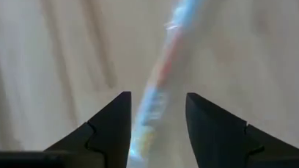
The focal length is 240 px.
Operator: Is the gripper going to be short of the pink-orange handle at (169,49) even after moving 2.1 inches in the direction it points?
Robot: Yep.
